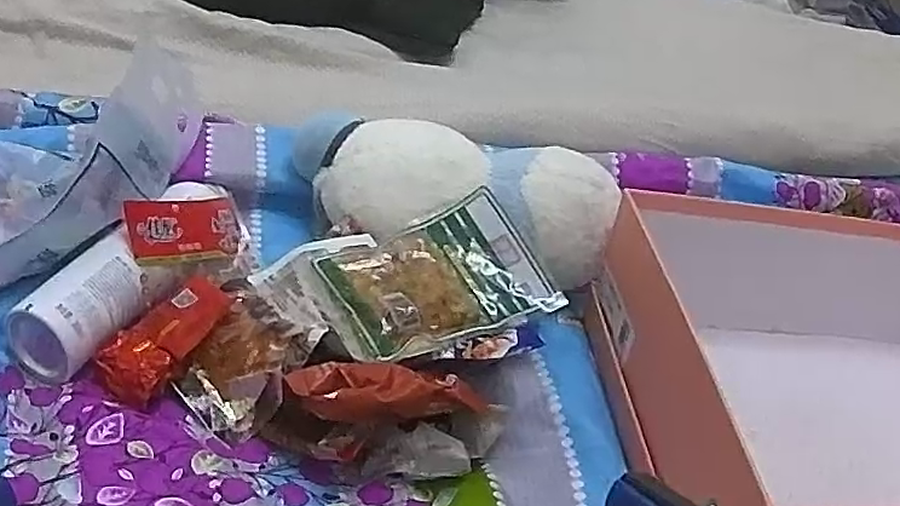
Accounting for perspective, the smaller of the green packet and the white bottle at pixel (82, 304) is the white bottle.
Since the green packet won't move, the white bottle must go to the right in the image to meet it.
